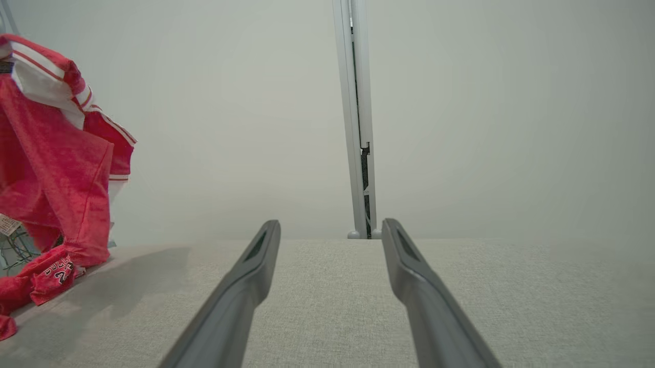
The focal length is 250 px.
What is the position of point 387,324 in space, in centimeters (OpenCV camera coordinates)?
(6.3, 14.9, 26.6)

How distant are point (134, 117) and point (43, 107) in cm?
54.4

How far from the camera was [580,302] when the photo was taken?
268mm

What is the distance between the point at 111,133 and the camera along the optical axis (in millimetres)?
344

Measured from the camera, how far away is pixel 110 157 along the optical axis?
1.101 ft

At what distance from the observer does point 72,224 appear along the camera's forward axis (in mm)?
292

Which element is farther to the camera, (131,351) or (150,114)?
(150,114)

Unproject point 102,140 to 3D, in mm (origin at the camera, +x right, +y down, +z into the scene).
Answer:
(-297, -56, 325)

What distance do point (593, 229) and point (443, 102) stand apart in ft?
1.620

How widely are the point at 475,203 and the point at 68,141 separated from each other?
2.589 ft

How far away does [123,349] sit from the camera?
0.879 ft

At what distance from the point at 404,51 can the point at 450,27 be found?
3.99 inches

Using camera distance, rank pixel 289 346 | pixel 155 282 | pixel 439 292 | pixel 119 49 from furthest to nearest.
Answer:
pixel 119 49
pixel 155 282
pixel 289 346
pixel 439 292

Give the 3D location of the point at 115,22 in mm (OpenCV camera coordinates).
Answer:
(-575, -437, 658)

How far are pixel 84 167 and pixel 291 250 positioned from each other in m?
0.312

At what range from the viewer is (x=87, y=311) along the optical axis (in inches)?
13.40

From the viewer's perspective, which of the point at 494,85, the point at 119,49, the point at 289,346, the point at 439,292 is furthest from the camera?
the point at 119,49

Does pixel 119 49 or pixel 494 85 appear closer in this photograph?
pixel 494 85

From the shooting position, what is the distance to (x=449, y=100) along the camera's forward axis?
58.8cm

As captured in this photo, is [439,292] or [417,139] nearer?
[439,292]

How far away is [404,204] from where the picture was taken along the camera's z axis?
2.300 ft

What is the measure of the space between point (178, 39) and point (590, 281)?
36.82 inches

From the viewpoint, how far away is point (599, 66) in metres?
0.494
